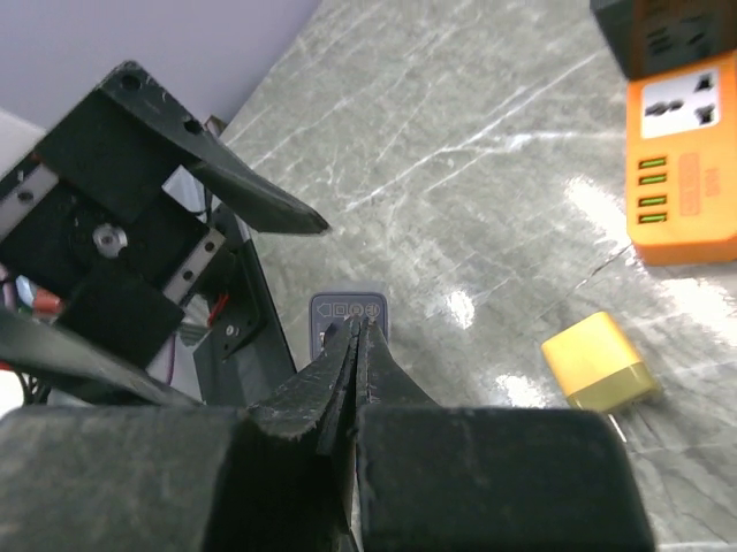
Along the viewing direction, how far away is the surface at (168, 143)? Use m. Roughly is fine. The camera is 0.21 m from the surface at (168, 143).
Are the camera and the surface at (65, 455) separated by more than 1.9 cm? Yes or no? yes
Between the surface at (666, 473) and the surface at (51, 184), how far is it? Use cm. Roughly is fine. Straight line: 32 cm.
